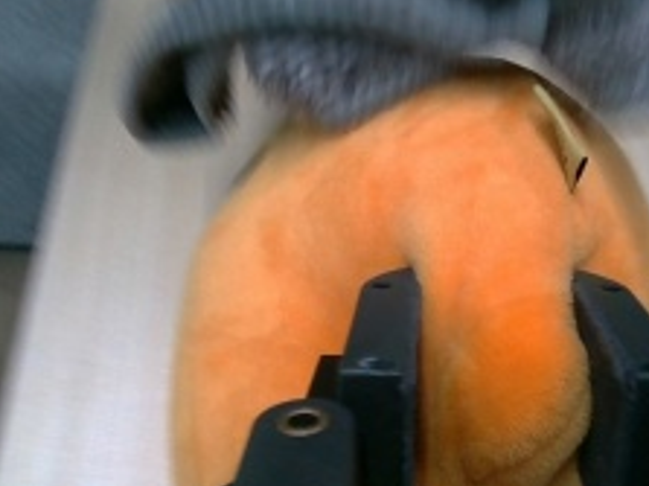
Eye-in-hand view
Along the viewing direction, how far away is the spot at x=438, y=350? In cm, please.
Approx. 8.8 cm
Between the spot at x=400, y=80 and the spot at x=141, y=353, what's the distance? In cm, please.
Approx. 12.2 cm
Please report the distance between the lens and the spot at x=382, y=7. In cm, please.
Approx. 13.1 cm
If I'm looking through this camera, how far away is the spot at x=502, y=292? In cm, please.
Approx. 8.7 cm
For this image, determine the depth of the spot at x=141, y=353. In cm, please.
Approx. 20.9 cm
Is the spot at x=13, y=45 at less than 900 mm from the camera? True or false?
False
